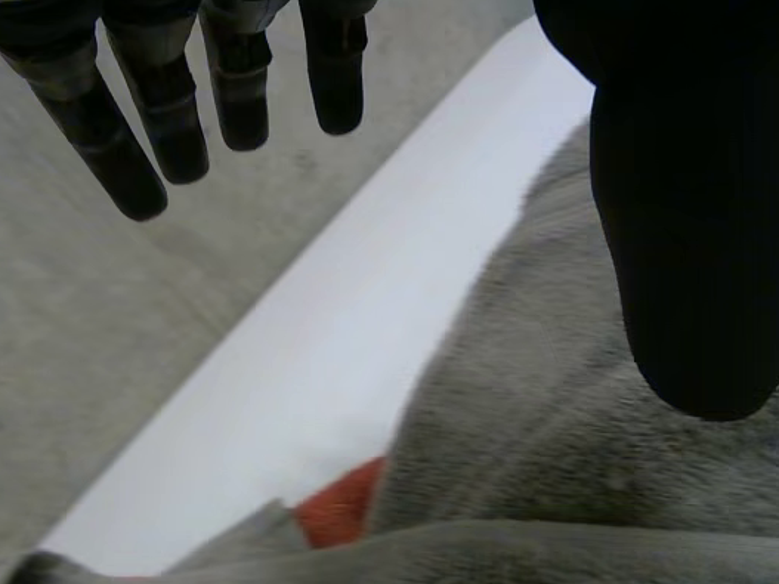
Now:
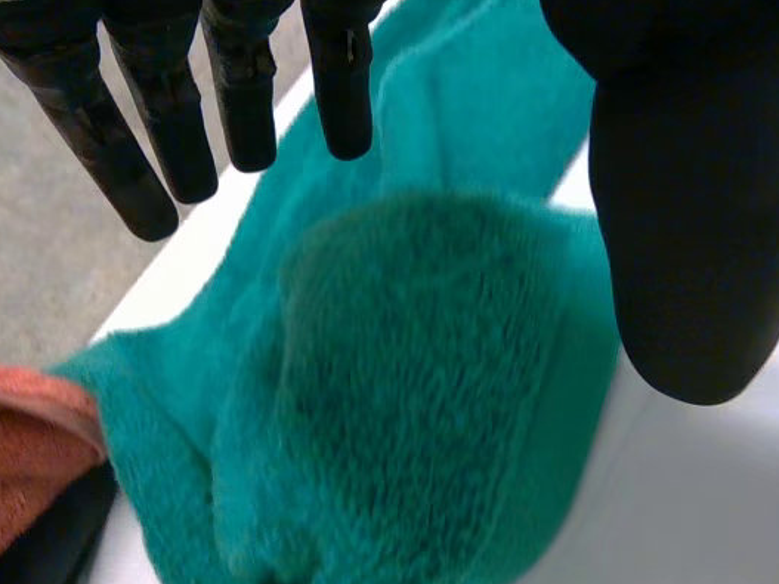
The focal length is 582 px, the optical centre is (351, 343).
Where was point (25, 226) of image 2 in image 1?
[69, 344]
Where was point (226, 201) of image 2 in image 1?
[269, 331]
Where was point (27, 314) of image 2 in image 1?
[58, 431]
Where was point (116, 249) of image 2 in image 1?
[151, 369]
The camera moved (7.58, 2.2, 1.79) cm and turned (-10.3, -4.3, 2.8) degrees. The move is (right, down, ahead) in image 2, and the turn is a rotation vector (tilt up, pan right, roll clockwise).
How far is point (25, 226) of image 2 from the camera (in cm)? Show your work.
In image 1: (69, 344)
Lens distortion: small
With the camera's turn undone = (69, 344) rotated by (10.3, 4.3, -2.8) degrees = (116, 253)
Parallax in x = 116 − 25 = 91 px
Pixels from centre = 116 − 351 = -235 px
Depth = (focal length × move right − pixels from centre × move ahead) ÷ parallax = (582 × 7.58 − (-235) × 1.79) ÷ 91 = (4411.56 − (-420.65)) ÷ 91 = 4832.21 ÷ 91 = 53.1 cm
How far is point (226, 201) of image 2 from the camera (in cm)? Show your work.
In image 1: (269, 331)
Lens distortion: small
With the camera's turn undone = (269, 331) rotated by (10.3, 4.3, -2.8) degrees = (309, 228)
Parallax in x = 309 − 226 = 83 px
Pixels from centre = 309 − 351 = -42 px
Depth = (focal length × move right − pixels from centre × move ahead) ÷ parallax = (582 × 7.58 − (-42) × 1.79) ÷ 83 = (4411.56 − (-75.18)) ÷ 83 = 4486.74 ÷ 83 = 54.1 cm
